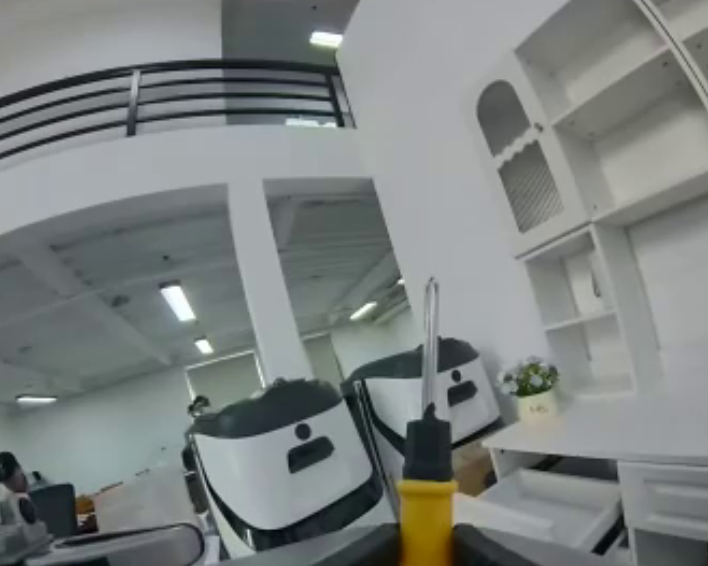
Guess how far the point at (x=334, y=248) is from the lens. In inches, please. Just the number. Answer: 161.5
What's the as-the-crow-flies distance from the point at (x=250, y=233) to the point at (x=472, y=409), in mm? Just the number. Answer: 1571
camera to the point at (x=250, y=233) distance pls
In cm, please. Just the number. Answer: 199.1
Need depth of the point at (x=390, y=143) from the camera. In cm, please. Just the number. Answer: 214.6
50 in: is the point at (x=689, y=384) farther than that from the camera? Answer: Nope
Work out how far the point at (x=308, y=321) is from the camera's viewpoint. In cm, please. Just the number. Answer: 467.9
